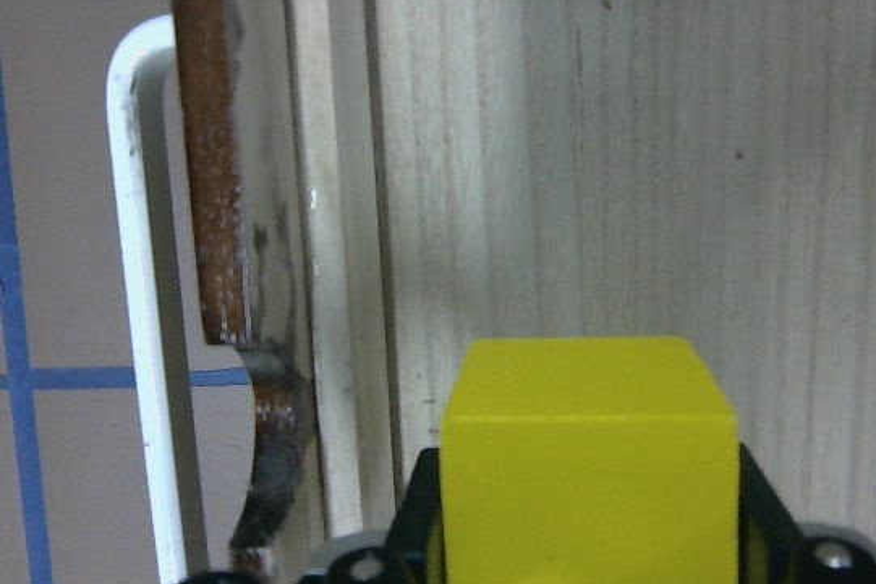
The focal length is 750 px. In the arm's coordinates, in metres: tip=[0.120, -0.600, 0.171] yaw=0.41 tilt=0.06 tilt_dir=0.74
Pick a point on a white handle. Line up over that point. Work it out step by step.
White handle: at (138, 313)
Where the gripper would land: (580, 485)
Gap right in the image ≈ -0.101 m
Gap up in the image ≈ 0.035 m
Image right, in the arm's axes = (cos(yaw), sin(yaw)) = (cos(0.41), sin(0.41)) = (0.917, 0.399)
Image up, in the arm's axes = (-sin(yaw), cos(yaw)) = (-0.399, 0.917)
Move = gap right × image right + gap up × image up = -0.101 × (0.917, 0.399) + 0.035 × (-0.399, 0.917) = (-0.107, -0.008) m
Target = tip + move = (0.120, -0.600) + (-0.107, -0.008) = (0.013, -0.608) m
Length of the move = √((-0.107)² + (-0.008)²) = 0.107 m
Already lined up (within 0.02 m)? 0.107 ≥ 0.02, so no
